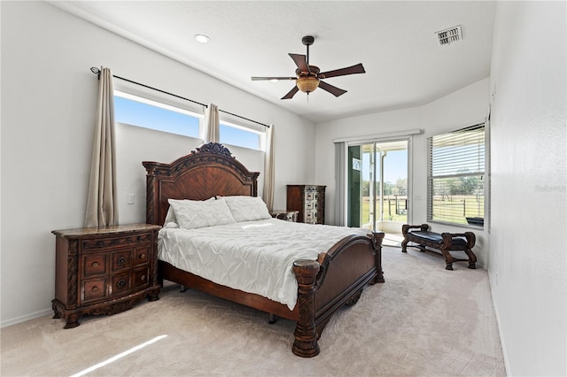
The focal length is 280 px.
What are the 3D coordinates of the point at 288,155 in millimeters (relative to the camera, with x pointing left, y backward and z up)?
(-107, -6098, 731)

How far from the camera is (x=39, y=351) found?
1.96 metres

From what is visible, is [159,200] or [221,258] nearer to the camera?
[221,258]

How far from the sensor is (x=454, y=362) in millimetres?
1858

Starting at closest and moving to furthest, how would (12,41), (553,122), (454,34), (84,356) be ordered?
(553,122) < (84,356) < (12,41) < (454,34)

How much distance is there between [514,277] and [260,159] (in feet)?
13.9

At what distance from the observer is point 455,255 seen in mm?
4859

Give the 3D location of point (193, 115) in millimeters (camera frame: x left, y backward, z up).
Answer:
(1329, -4098, 1080)

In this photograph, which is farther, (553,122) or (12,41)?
(12,41)

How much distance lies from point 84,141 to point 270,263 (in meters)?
2.36

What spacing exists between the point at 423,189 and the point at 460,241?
1.53 m

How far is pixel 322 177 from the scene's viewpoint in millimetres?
6969

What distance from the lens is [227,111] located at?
4566 millimetres

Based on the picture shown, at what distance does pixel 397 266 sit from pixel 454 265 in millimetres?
970

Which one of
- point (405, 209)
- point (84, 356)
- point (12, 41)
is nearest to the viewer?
point (84, 356)

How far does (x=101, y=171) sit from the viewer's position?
291 cm

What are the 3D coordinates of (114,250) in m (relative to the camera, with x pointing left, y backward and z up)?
(1.57, -2.59, -0.57)

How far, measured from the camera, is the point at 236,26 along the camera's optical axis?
305 cm

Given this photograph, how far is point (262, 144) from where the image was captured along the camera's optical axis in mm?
5422

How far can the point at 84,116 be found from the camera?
9.49 feet

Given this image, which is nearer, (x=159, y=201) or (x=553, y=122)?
(x=553, y=122)

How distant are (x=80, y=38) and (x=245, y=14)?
1.73 metres

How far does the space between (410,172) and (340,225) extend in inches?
77.0
